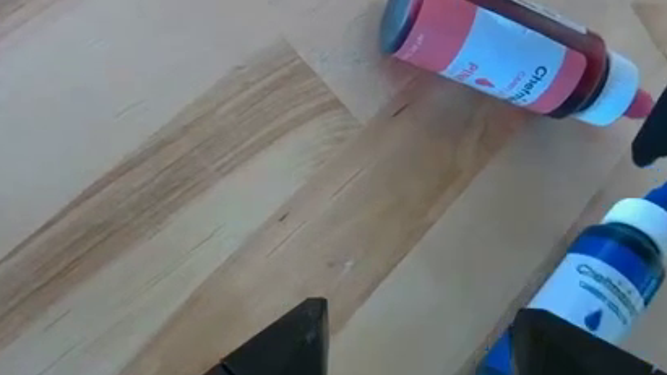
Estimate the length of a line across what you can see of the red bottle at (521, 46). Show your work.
Actual size ≈ 3.3 cm
Edges: (501, 99), (538, 6)
Apparent size = √((538 − 501)² + (99 − 6)²) = 100 px
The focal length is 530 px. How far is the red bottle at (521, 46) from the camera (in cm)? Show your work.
Distance = focal length × actual size / apparent size = 530 × 3.3 / 100 = 17.5 cm
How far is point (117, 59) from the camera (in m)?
0.161
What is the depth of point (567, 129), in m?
0.221
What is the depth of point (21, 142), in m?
0.150
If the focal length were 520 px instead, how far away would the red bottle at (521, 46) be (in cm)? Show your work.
Distance = focal length × actual size / apparent size = 520 × 3.3 / 100 = 17.2 cm
